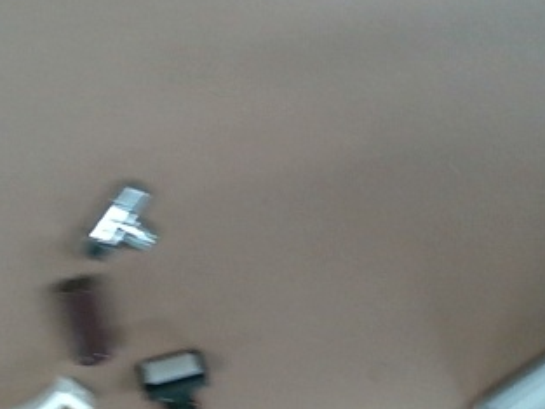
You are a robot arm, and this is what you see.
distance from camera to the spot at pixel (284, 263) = 53.0 centimeters
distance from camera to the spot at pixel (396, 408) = 59.8 centimeters
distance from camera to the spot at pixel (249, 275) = 52.4 centimeters
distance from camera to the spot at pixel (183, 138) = 48.2 centimeters
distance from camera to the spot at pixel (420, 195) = 54.8 centimeters
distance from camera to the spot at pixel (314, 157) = 51.4 centimeters
